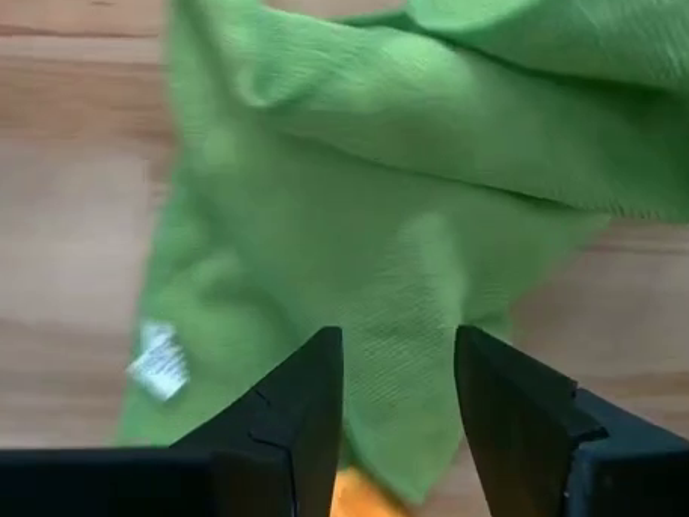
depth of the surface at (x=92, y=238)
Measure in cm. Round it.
21 centimeters.

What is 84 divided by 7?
12

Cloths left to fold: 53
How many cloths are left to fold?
53 cloths

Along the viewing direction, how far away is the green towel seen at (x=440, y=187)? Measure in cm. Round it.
14 centimeters.

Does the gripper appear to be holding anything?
No, its two jaws are apart and nothing looks clearly gripped.

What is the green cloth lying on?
The green cloth is lying on a wooden surface.

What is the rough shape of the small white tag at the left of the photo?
roughly rectangular

